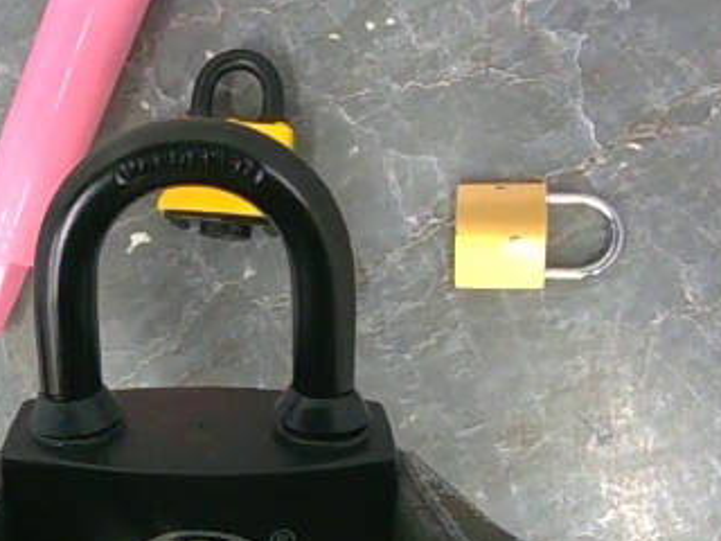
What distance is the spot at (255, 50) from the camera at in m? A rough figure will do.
0.37 metres.

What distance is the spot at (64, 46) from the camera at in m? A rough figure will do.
0.35 metres.

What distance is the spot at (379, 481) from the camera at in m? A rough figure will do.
0.13 metres.

